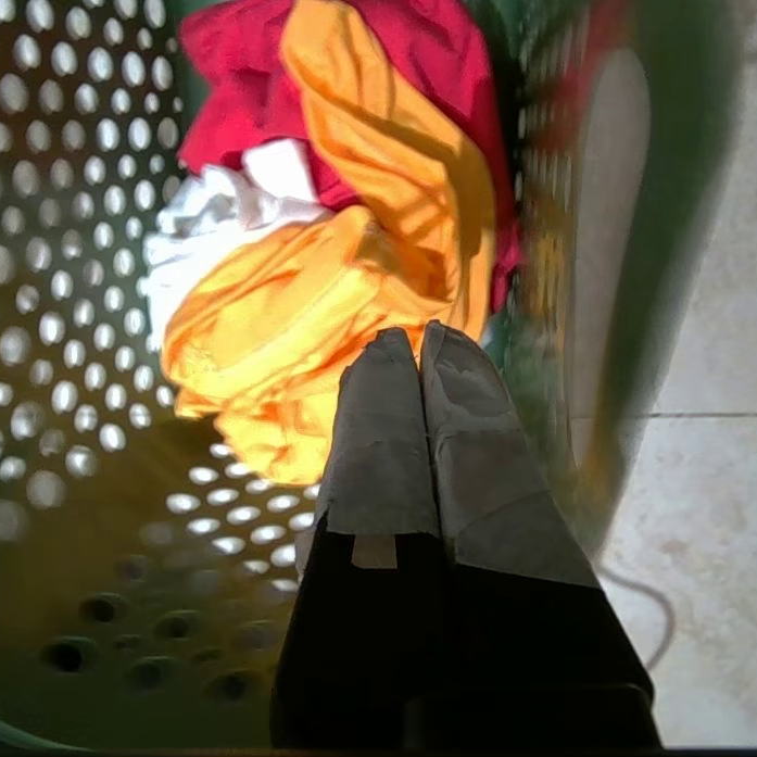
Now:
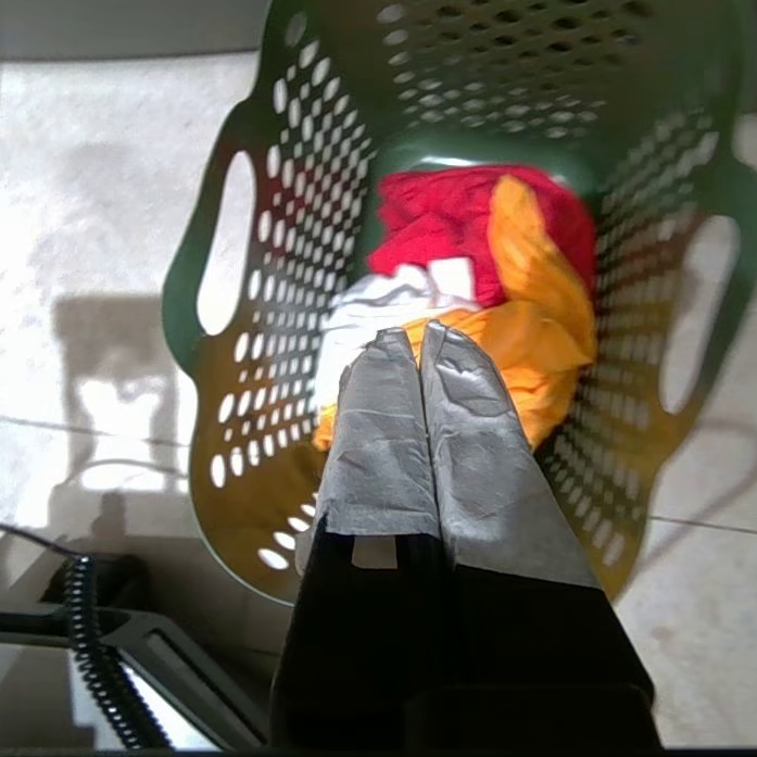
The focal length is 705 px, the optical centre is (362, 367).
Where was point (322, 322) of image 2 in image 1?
[145, 256]
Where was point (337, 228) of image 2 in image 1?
[127, 117]
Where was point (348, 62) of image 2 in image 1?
out of view
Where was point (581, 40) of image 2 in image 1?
out of view
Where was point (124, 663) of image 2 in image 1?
out of view
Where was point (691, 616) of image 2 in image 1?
[708, 524]
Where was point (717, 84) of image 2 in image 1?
out of view
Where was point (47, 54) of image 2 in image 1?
out of view
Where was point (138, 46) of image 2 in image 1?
out of view
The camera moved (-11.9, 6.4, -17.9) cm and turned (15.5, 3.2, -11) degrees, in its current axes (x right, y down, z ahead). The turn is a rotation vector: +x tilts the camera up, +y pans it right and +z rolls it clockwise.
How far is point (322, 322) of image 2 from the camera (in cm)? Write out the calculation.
Same point in image 1: (145, 256)
Lens distortion: small
Without the rotation = (145, 256) rotated by (-15.5, -3.2, 11) degrees = (112, 403)
Disparity in x = 112 - 322 = -210 px
Pixels from centre = 112 - 362 = -250 px
Depth = (focal length × move right - pixels from centre × move ahead) / disparity = (705 × (-11.9) - (-250) × (-17.9)) / (-210) = (-8389.5 - 4475) / (-210) = -12864.5 / (-210) = 61.3 cm
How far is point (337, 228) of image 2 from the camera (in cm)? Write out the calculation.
Same point in image 1: (127, 117)
Lens distortion: small
Without the rotation = (127, 117) rotated by (-15.5, -3.2, 11) degrees = (131, 273)
Disparity in x = 131 - 337 = -206 px
Pixels from centre = 131 - 362 = -231 px
Depth = (focal length × move right - pixels from centre × move ahead) / disparity = (705 × (-11.9) - (-231) × (-17.9)) / (-206) = (-8389.5 - 4134.9) / (-206) = -12524.4 / (-206) = 60.8 cm
